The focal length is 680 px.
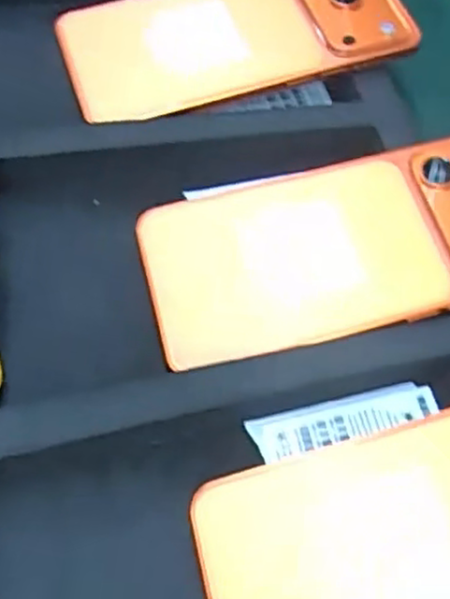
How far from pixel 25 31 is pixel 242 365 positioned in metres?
0.207

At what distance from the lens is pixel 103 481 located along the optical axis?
24.4cm

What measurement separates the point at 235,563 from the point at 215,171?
0.159m

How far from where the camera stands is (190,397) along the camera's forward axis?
0.780ft

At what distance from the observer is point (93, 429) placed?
232mm

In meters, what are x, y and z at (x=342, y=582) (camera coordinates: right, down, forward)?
(0.038, 0.090, 0.219)

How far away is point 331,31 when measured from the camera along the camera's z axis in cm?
32.0

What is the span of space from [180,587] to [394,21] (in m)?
0.262

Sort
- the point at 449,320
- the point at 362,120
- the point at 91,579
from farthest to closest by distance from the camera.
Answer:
the point at 362,120
the point at 449,320
the point at 91,579

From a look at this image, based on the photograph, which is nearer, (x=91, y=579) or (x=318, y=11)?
(x=91, y=579)

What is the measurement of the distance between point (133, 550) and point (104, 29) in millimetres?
227

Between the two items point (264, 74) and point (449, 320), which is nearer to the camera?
point (449, 320)

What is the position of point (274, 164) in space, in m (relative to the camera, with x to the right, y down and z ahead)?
(0.023, -0.060, 0.300)

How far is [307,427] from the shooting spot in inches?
10.14

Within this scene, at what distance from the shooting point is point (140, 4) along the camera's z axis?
0.327 meters

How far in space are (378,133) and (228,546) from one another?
0.193 m

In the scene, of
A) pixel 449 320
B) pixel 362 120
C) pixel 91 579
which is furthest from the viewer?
pixel 362 120

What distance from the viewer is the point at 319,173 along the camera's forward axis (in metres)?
0.288

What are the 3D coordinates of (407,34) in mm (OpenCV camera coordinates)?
(88, -128, 314)

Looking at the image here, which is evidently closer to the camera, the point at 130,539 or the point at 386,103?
the point at 130,539

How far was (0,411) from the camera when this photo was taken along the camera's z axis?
23.0cm

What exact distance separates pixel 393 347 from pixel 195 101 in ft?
0.470

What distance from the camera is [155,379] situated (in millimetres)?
242
